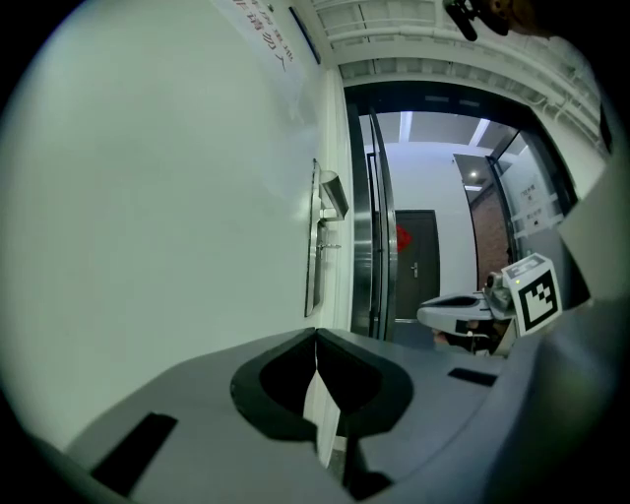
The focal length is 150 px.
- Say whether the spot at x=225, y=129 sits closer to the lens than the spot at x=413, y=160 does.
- yes
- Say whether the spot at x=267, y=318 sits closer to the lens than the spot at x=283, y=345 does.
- no
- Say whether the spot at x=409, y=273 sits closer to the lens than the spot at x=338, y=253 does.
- no
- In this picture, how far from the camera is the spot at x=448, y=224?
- 2379 mm
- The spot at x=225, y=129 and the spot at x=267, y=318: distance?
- 203 mm
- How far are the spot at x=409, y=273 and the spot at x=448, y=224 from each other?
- 1306 mm
